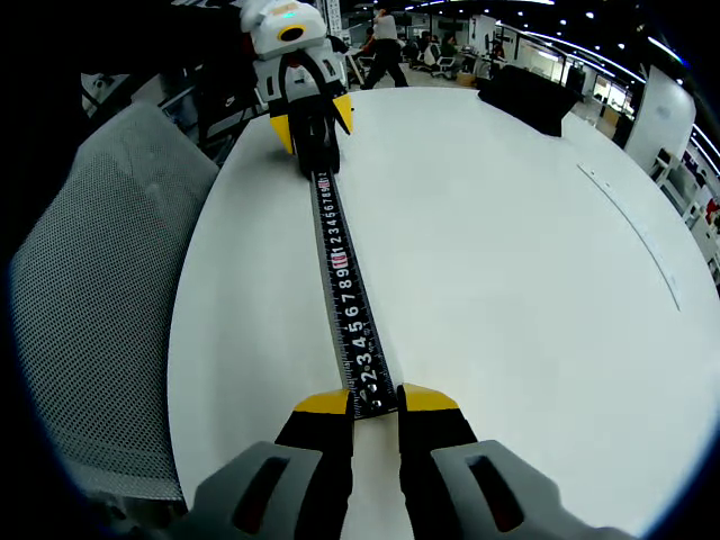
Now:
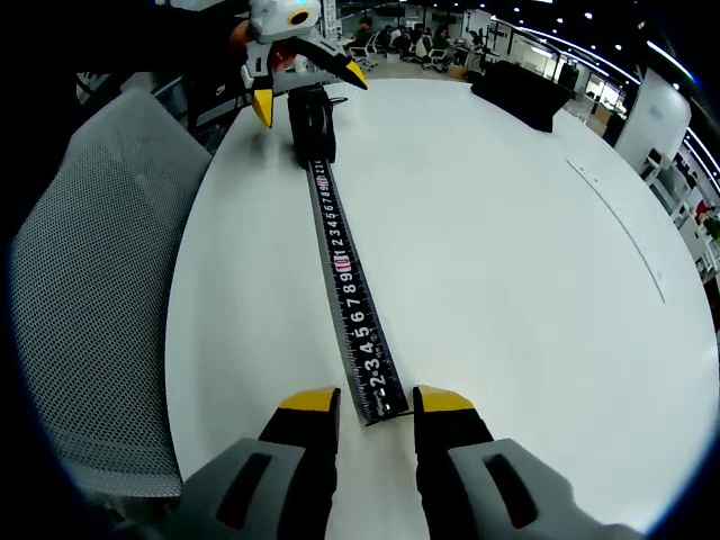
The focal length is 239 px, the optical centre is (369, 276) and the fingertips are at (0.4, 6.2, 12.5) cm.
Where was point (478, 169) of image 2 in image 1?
[486, 177]
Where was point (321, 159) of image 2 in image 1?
[325, 170]
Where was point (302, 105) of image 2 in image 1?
[304, 116]
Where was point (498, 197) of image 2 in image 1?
[507, 206]
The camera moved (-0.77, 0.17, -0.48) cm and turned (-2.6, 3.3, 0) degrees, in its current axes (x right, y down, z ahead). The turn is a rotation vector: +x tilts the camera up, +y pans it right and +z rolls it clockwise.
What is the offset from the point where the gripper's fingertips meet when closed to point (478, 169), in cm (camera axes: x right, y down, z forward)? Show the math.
Match in image 1: (486, 177)
Lens distortion: too large to triangulate
Estimated depth ≈ 24.0 cm
Right of the camera ≈ 12.9 cm
Down from the camera ≈ -12.6 cm
Offset = (right, down, depth) − fingertips = (12.9, -12.6, 24.0) − (0.4, 6.2, 12.5) = (12.5, -18.8, 11.5) cm
Is that point where the fingertips would close? no
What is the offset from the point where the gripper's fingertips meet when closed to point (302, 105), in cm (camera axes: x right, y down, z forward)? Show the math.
Match in image 1: (304, 116)
Lens distortion: too large to triangulate
Estimated depth ≈ 19.1 cm
Right of the camera ≈ -6.9 cm
Down from the camera ≈ -17.5 cm
Offset = (right, down, depth) − fingertips = (-6.9, -17.5, 19.1) − (0.4, 6.2, 12.5) = (-7.3, -23.7, 6.6) cm
Is that point where the fingertips would close? no
